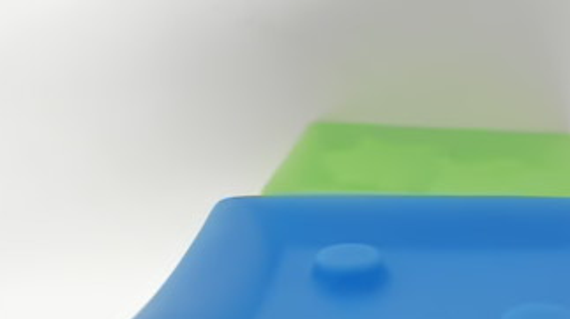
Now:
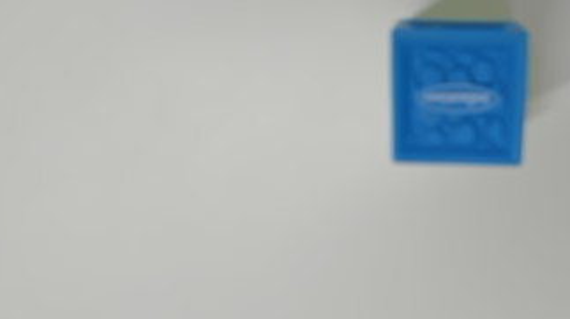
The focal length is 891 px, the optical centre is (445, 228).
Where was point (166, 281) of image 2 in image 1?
out of view
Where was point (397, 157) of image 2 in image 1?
out of view
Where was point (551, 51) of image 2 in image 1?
out of view
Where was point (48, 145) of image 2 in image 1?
out of view
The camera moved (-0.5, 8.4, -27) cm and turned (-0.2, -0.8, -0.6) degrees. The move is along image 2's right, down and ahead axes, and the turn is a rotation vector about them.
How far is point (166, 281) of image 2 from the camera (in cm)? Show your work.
Match in image 1: out of view, so can't triangulate
Depth by eye ≈ 49.1 cm
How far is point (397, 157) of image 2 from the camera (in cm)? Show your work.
Match in image 1: out of view, so can't triangulate
Depth by eye ≈ 36.0 cm
